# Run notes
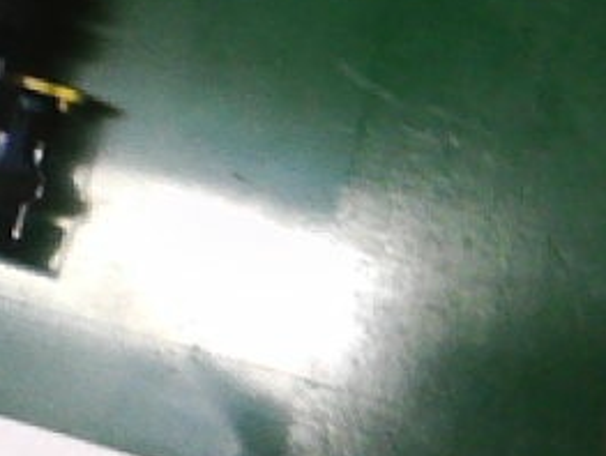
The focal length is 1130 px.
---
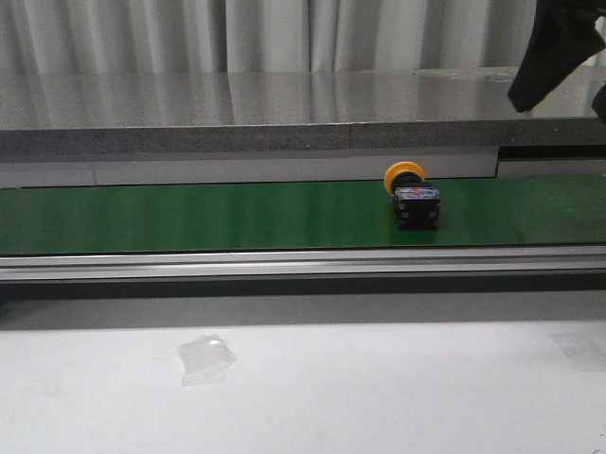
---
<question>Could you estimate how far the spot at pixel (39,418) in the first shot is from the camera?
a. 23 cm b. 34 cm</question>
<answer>a</answer>
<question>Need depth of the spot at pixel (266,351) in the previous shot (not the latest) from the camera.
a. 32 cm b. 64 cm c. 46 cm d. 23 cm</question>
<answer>d</answer>
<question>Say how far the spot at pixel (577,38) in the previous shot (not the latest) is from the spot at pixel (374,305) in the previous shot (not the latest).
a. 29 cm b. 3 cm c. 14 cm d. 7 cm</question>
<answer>d</answer>
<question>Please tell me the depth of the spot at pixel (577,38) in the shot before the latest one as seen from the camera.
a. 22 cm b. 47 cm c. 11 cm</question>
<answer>a</answer>
